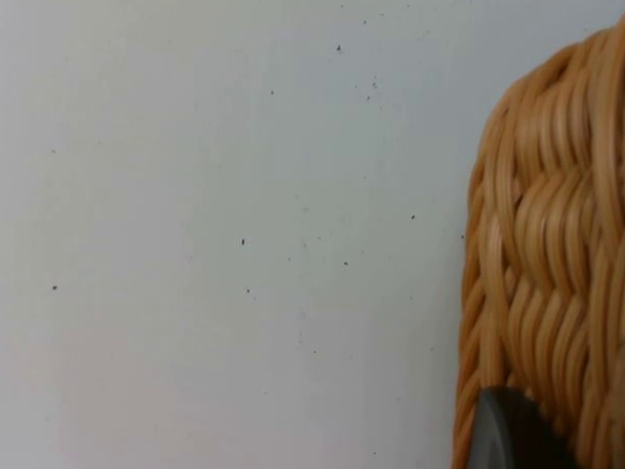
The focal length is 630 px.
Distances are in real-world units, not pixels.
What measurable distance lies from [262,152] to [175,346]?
0.214ft

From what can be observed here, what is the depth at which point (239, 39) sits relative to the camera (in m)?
0.199

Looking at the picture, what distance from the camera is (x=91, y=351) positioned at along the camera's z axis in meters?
0.177

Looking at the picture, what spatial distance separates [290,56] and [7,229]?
0.099 meters

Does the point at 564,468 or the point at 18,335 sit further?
the point at 18,335

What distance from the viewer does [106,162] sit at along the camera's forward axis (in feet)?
0.589

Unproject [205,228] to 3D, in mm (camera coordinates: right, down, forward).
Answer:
(-33, -2, 193)

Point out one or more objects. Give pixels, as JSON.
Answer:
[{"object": "weave", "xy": [553, 246]}]

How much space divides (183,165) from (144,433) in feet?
0.261

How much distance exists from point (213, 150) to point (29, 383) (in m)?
0.083

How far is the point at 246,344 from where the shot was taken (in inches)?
7.78

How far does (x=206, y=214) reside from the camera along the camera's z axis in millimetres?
193

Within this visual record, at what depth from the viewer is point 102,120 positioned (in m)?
0.179

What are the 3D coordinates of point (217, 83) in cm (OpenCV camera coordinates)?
(-2.9, -4.6, 19.6)

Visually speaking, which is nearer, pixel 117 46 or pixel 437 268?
pixel 117 46

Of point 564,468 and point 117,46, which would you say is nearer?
point 564,468

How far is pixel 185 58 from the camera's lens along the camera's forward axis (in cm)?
19.1

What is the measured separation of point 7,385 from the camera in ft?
0.549
